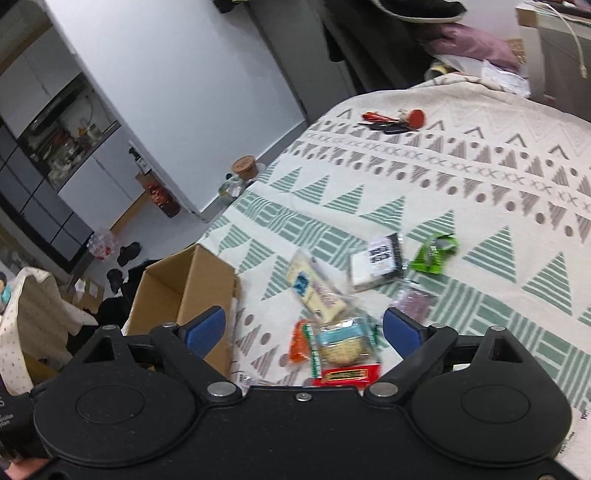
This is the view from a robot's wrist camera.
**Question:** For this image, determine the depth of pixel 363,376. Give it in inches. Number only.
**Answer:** 9.5

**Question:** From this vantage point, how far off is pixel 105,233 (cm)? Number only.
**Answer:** 189.4

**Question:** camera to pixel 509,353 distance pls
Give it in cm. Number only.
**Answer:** 6.5

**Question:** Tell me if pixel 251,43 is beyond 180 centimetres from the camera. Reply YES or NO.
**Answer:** NO

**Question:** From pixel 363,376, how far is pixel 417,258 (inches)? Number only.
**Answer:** 5.7

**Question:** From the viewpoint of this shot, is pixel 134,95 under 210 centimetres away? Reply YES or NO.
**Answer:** YES

